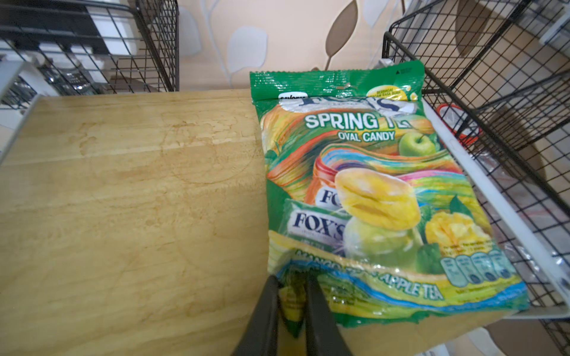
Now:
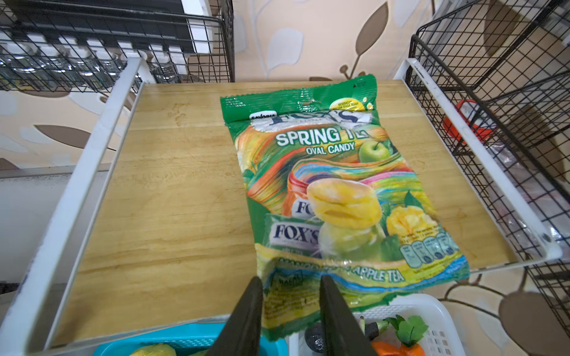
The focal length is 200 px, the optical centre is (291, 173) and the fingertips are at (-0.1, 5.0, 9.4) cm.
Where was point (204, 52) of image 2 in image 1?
[123, 54]
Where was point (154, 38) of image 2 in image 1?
[36, 33]
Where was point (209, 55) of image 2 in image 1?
[130, 58]
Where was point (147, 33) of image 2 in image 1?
[23, 26]
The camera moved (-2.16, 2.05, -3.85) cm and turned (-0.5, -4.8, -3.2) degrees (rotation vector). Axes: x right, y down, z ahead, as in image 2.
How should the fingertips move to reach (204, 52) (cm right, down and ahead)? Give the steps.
Same point in image 1: (123, 54)
Lens distortion: small
With the camera's turn undone = (123, 54) rotated by (0.5, 4.8, 3.2) degrees = (155, 51)
Disparity in x = 155 - 204 = -49 px
Pixels from centre = 155 - 291 = -136 px
Depth = (focal length × move right - pixels from centre × move ahead) / disparity = (200 × (-2.16) - (-136) × (-3.85)) / (-49) = (-432 - 523.6) / (-49) = -955.6 / (-49) = 19.5 cm
Right of the camera ≈ -8.5 cm
Down from the camera ≈ -11.0 cm
From the fingertips = (right, down, depth) - fingertips = (-8.5, -11.0, 19.5) - (-0.1, 5.0, 9.4) = (-8.4, -16.0, 10.1) cm
Between the fingers? no
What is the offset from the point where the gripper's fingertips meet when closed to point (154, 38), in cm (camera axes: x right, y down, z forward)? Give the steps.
Same point in image 1: (36, 33)
Lens distortion: small
With the camera's turn undone = (36, 33) rotated by (0.5, 4.8, 3.2) degrees = (82, 31)
Disparity in x = 82 - 154 = -72 px
Pixels from centre = 82 - 291 = -209 px
Depth = (focal length × move right - pixels from centre × move ahead) / disparity = (200 × (-2.16) - (-209) × (-3.85)) / (-72) = (-432 - 804.65) / (-72) = -1236.65 / (-72) = 17.2 cm
Right of the camera ≈ -11.9 cm
Down from the camera ≈ -10.9 cm
From the fingertips = (right, down, depth) - fingertips = (-11.9, -10.9, 17.2) - (-0.1, 5.0, 9.4) = (-11.8, -15.9, 7.8) cm
Between the fingers? no
